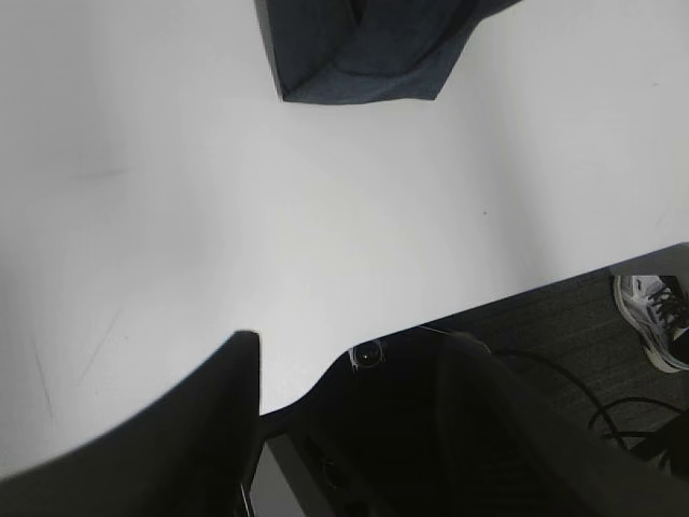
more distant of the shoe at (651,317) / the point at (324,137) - the shoe at (651,317)
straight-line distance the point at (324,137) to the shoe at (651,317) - 1.097 metres
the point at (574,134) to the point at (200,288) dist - 0.326 metres
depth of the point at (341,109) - 0.403 metres
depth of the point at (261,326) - 0.373 metres
